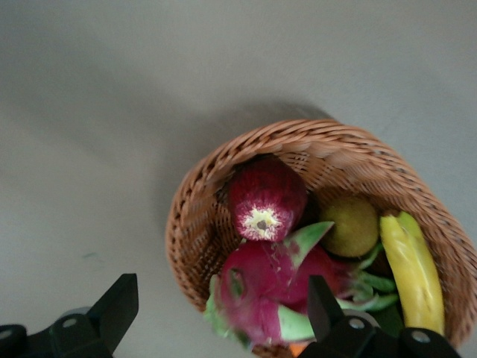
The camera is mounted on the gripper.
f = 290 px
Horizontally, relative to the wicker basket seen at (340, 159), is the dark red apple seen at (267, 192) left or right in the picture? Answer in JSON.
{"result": "left"}
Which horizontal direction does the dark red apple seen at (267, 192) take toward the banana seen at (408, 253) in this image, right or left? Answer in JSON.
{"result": "right"}
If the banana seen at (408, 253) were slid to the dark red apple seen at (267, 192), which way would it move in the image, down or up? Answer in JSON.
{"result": "up"}
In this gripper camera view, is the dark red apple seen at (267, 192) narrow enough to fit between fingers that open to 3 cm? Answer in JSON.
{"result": false}
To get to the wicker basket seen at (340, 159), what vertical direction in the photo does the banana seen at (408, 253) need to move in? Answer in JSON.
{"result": "up"}
